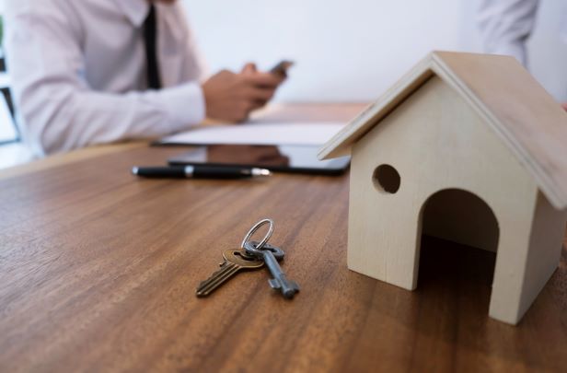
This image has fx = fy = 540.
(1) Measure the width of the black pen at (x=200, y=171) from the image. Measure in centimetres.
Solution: 1.0 centimetres
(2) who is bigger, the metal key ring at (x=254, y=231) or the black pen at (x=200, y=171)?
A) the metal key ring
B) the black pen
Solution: B)
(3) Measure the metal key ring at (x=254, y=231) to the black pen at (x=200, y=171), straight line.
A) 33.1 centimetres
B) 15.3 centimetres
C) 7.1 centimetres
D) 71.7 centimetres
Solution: B)
